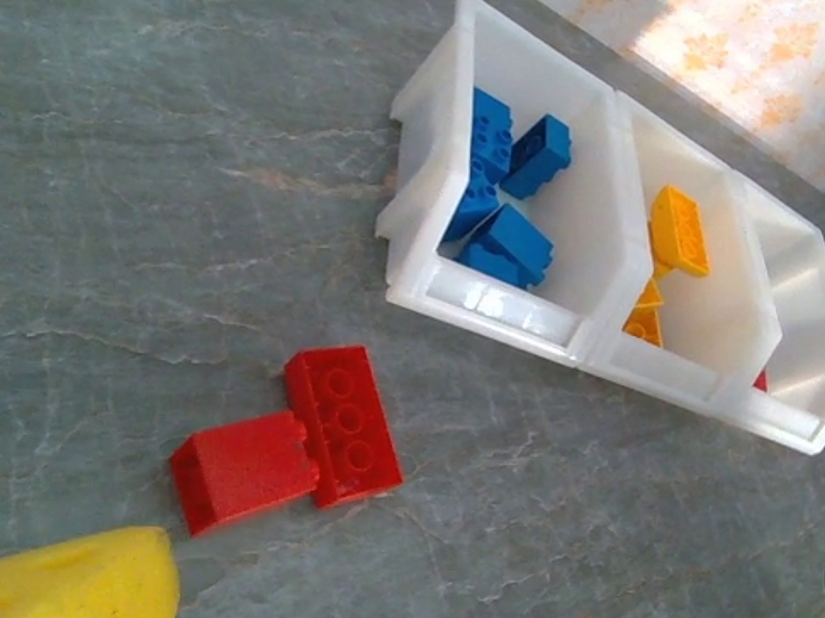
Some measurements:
Would the red lego @ (243, 469) make it through a 0.02 metres-wide passage? Answer yes or no. Answer: No
How long is the red lego @ (243, 469) please? Answer: Around 0.046 metres
Guess how far the blue blocky plastic brick @ (544, 148) is from the lens. Answer: Around 0.408 metres
Depth of the blue lego @ (476, 206) from the viewer? Answer: Around 0.358 metres
